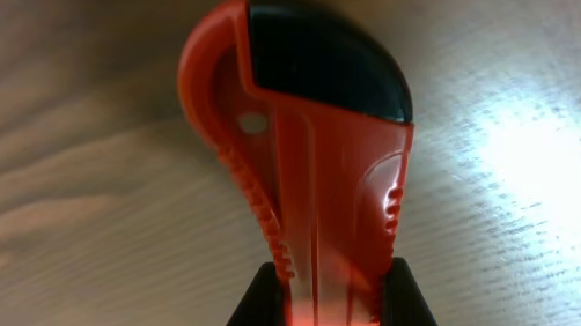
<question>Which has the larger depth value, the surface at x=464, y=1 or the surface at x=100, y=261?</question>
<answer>the surface at x=100, y=261</answer>
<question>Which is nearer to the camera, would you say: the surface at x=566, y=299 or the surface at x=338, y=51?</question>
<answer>the surface at x=338, y=51</answer>
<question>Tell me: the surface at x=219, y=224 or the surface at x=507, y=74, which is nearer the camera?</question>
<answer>the surface at x=507, y=74</answer>
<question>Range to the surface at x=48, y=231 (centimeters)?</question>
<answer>13.9 centimeters</answer>
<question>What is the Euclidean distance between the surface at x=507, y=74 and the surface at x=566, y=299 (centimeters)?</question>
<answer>8.1 centimeters</answer>
